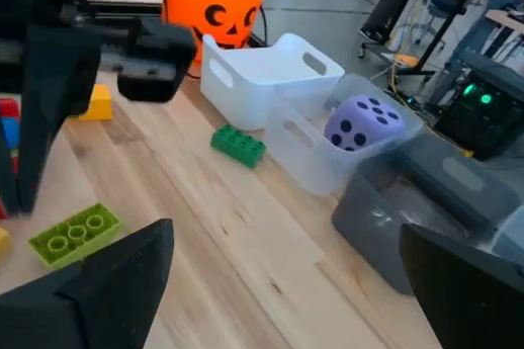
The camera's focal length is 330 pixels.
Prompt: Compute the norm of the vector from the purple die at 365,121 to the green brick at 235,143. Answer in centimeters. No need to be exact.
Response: about 17 cm

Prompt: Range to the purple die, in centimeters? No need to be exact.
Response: about 42 cm

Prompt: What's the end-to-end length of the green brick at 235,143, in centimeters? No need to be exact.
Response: about 6 cm

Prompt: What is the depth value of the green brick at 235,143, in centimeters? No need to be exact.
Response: about 41 cm

